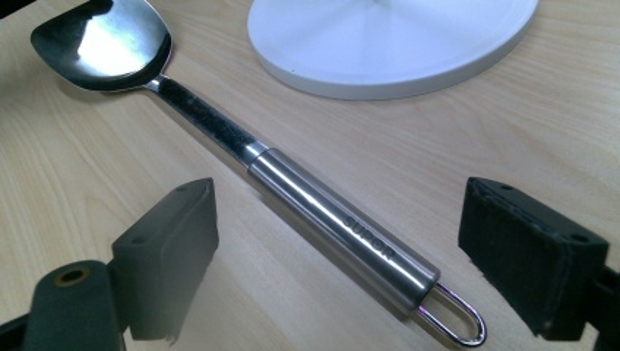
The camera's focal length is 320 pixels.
Of point column 155, row 75 and point column 399, row 236, the camera is farther from point column 155, row 75.
Going straight from point column 516, row 299 to point column 108, row 135 covers 9.9 inches.
The segment joining point column 211, row 41 and point column 399, row 236 has a length of 8.9 inches.
Point column 338, row 277 has a depth from the camera of 5.5 inches.
The picture puts point column 516, row 299 at a depth of 3.0 inches.
Point column 108, row 135 sits 8.9 inches from the camera.
The z-distance from the camera to point column 211, row 41 is 10.6 inches.
The actual distance between point column 300, row 16 and point column 338, row 277 is close to 7.8 inches.
